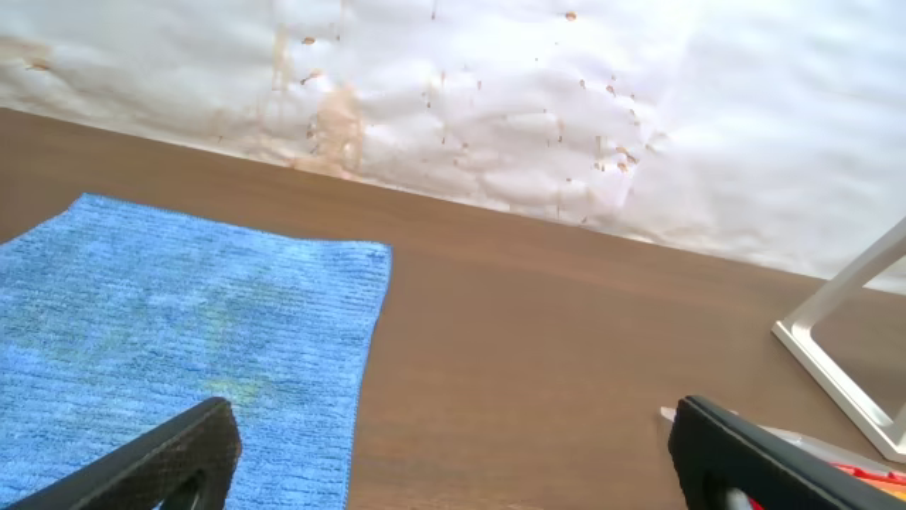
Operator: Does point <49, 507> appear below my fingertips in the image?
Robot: Yes.
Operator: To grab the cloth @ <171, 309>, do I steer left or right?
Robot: Should be left.
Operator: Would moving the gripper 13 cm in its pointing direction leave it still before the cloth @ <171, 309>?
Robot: yes
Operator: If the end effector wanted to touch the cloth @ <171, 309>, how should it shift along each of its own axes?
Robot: It's 21.2 cm to the left, 11.0 cm down and 19.8 cm forward in the gripper's frame.
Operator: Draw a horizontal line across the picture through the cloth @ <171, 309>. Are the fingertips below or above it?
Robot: The fingertips appear below the cloth @ <171, 309> in the picture.
